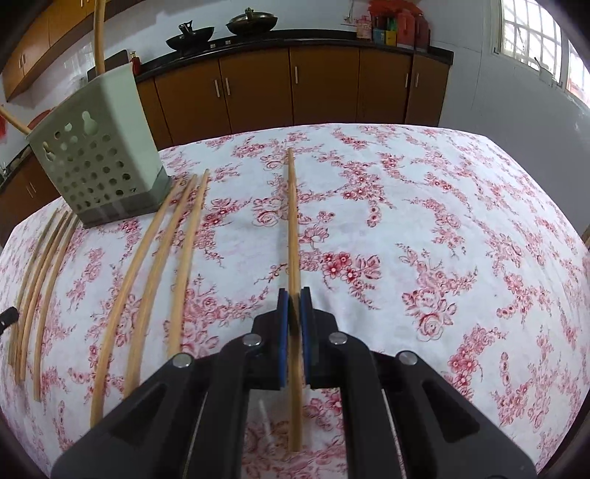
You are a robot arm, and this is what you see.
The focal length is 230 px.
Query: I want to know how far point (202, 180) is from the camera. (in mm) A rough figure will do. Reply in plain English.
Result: Estimated at 214 millimeters.
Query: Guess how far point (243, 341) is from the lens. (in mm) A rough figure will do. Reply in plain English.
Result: Looks like 74 millimeters.
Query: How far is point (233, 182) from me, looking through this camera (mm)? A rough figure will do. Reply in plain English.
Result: I'd estimate 211 millimeters.
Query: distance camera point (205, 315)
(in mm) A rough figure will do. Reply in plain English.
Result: Roughly 125 millimeters.
